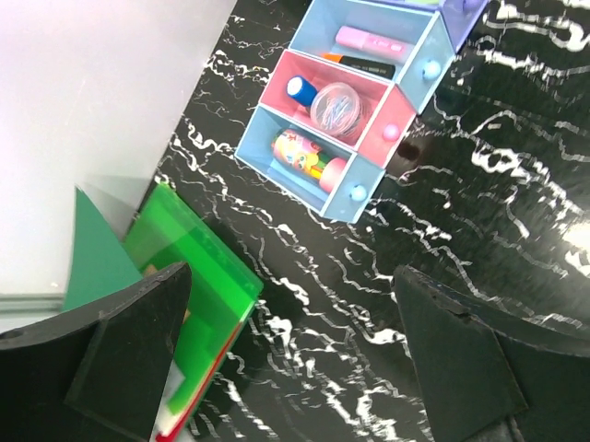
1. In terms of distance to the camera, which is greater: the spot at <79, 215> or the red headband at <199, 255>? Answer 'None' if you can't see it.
None
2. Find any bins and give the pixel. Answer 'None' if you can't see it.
<359, 110>
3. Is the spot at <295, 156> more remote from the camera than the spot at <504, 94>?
Yes
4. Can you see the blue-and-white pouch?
No
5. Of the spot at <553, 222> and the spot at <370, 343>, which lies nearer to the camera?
Going with the spot at <553, 222>.
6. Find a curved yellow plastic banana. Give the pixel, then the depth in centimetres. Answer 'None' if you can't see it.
None
